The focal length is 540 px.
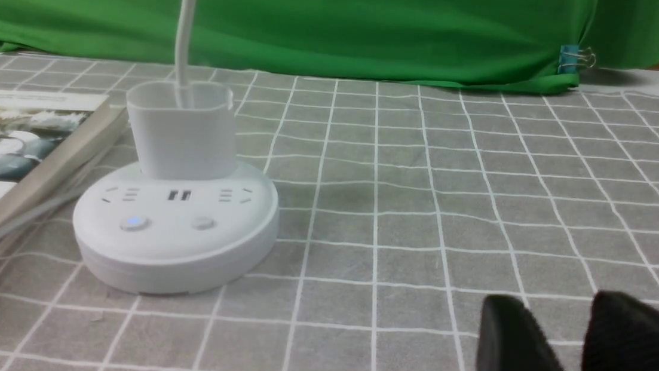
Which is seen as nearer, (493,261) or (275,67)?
(493,261)

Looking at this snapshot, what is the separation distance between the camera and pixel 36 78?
2.015 feet

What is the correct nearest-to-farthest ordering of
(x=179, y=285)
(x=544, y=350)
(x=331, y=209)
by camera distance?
(x=544, y=350)
(x=179, y=285)
(x=331, y=209)

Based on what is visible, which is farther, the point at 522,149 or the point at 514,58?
the point at 514,58

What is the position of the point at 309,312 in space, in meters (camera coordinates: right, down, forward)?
(-0.013, 0.079, 0.338)

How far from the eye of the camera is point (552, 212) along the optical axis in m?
0.436

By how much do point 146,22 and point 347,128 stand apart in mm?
294

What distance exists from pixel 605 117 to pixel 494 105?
0.121 meters

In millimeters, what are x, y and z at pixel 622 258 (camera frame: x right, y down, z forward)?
(216, 54, 389)

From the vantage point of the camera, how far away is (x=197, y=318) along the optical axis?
33.0 cm

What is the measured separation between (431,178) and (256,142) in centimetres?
16.7

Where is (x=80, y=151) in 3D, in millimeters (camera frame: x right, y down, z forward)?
(-195, -27, 441)

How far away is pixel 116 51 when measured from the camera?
0.671 metres

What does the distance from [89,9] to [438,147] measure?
439 mm

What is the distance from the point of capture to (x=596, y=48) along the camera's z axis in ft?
2.088

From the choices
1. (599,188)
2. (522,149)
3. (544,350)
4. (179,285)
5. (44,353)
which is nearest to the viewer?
(544,350)

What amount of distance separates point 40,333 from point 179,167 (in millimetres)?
136

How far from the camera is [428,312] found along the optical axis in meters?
0.339

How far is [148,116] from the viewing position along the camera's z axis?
1.213ft

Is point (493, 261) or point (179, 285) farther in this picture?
point (493, 261)

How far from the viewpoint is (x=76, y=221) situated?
0.363m

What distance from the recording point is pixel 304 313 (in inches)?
13.25

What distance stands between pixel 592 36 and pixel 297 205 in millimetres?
432
